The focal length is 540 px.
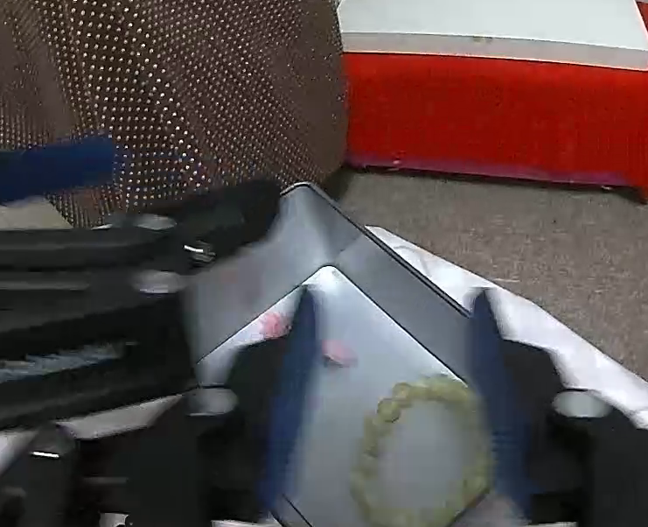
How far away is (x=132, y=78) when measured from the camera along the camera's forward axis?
554 millimetres

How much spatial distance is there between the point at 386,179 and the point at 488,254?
1.010 ft

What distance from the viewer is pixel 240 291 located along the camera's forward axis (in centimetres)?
25.2

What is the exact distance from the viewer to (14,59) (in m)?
0.638

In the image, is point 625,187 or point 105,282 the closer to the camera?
point 105,282

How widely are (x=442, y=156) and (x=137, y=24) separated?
2.477 feet

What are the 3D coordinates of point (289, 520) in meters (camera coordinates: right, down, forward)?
(-0.018, 0.112, 0.215)

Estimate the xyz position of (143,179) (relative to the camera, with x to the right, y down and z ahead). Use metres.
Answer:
(-0.234, -0.100, 0.667)

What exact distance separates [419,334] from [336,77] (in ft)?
2.631

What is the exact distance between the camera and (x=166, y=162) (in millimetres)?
640

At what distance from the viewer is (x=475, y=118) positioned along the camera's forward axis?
999 mm

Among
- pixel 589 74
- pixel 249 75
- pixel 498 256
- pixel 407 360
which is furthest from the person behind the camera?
pixel 498 256

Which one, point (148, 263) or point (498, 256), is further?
point (498, 256)

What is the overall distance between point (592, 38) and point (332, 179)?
0.669 m

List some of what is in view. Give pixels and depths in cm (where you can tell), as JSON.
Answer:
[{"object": "red bench", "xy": [506, 105], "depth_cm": 95.1}, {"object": "green bracelet", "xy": [423, 434]}]

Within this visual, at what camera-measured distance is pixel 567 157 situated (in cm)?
101.4

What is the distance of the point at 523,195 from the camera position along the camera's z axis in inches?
45.13

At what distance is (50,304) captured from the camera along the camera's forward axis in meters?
0.083
